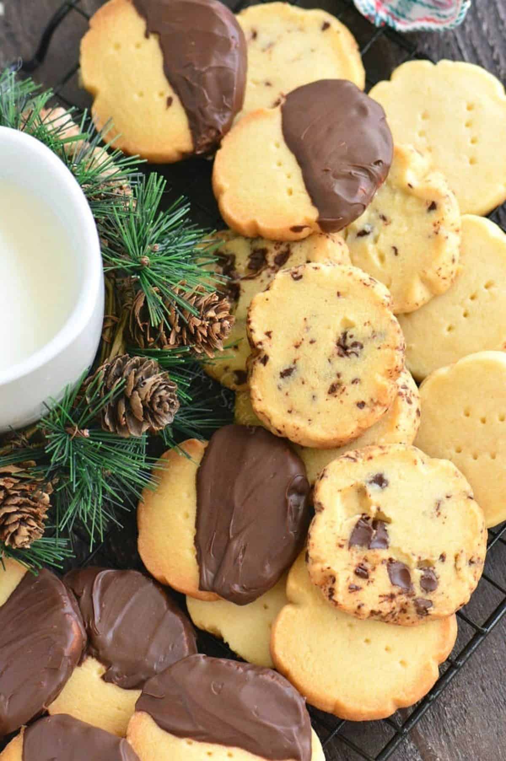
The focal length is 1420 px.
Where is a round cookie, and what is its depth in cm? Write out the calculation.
Pixel: (377, 434)
Endpoints: (238, 422), (418, 418)
Size in the image = sqrt((418 - 238)**2 + (422 - 418)**2) = 180 px
Actual size ~ 6.0 cm
Depth = focal length * actual size / size in the image = 1420 * 6.0 / 180 = 47.3 cm
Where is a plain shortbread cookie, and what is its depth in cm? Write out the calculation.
Pixel: (354, 655)
Endpoints: (272, 629), (435, 679)
Size in the image = sqrt((435 - 272)**2 + (679 - 629)**2) = 170 px
Actual size ~ 5.6 cm
Depth = focal length * actual size / size in the image = 1420 * 5.6 / 170 = 46.8 cm
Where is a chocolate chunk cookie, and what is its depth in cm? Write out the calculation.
Pixel: (323, 354)
Endpoints: (316, 447), (329, 265)
Size in the image = sqrt((329 - 316)**2 + (447 - 265)**2) = 182 px
Actual size ~ 6.0 cm
Depth = focal length * actual size / size in the image = 1420 * 6.0 / 182 = 46.8 cm
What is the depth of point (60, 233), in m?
0.428
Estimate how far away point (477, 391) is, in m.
0.477
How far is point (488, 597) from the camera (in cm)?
50.3
